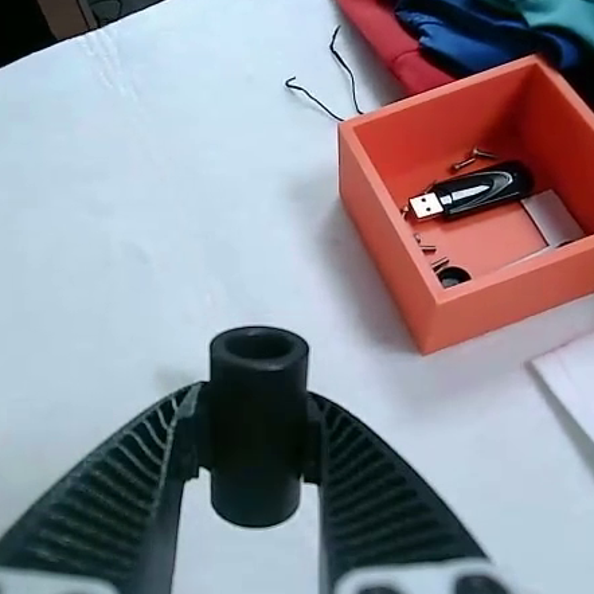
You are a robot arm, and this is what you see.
[request] Measuring sideways from the orange tray near column 532, row 276, which edge of the frame, right or left, could a ruler reach in the shortest distance?
[reply] Right.
[request] Would the orange tray near column 532, row 276 have to move leftward in the picture to reach its centre?
[reply] Yes.
